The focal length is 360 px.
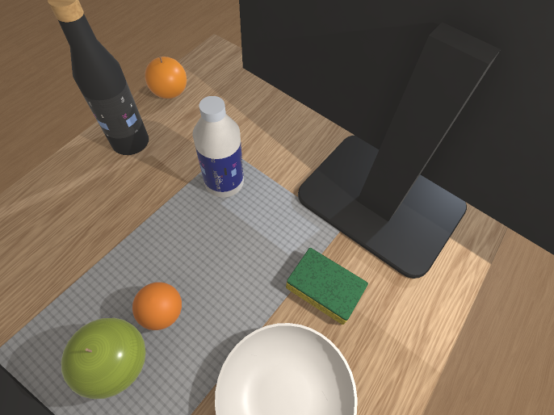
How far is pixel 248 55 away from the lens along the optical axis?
20.71 inches

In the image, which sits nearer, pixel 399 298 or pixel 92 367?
pixel 92 367

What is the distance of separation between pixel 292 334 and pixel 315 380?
2.34 inches

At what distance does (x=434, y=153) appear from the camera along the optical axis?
428mm

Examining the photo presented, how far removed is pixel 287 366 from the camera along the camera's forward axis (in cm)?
43.3

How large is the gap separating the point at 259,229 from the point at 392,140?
220 millimetres

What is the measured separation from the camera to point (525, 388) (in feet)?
4.252

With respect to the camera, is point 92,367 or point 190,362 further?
point 190,362

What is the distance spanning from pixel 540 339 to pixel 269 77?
151.8cm

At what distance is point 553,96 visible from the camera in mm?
307

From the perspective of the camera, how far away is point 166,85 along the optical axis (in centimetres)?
61.1

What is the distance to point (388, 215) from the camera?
1.711ft

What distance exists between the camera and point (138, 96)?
2.154 ft

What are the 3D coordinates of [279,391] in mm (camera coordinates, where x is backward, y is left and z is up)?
(-419, -3, -216)

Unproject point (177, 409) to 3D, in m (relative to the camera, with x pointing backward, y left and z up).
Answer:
(-0.408, 0.113, -0.230)

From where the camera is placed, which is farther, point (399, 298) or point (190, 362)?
point (399, 298)
